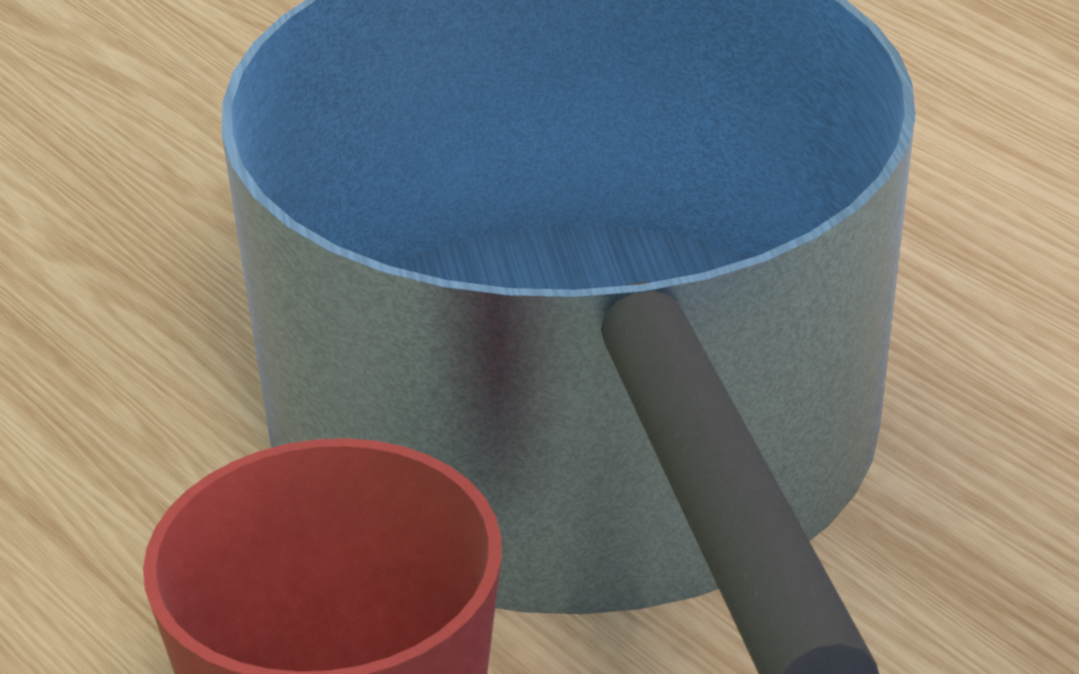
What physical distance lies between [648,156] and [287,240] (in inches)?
7.91

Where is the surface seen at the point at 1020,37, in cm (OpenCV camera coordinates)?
(18.9, -11.8, 93.0)

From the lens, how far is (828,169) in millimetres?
757

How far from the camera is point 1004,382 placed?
2.485 feet

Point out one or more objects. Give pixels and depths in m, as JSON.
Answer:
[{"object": "pot", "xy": [588, 200], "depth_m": 0.821}]

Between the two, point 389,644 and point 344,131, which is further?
point 344,131

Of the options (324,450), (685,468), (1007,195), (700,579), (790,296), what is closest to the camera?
(685,468)

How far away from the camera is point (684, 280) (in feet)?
2.001

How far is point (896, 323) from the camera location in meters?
0.784

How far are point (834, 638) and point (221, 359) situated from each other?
0.358 m

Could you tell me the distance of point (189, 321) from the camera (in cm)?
79.5

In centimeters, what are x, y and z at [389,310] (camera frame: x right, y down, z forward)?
(-4.0, -0.7, 62.4)

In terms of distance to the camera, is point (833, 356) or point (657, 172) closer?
point (833, 356)

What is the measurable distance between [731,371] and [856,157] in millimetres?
131

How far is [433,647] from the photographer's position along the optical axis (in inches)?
20.72

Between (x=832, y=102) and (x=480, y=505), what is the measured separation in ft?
0.780

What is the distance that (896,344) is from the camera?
77.5 cm

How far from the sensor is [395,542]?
594mm
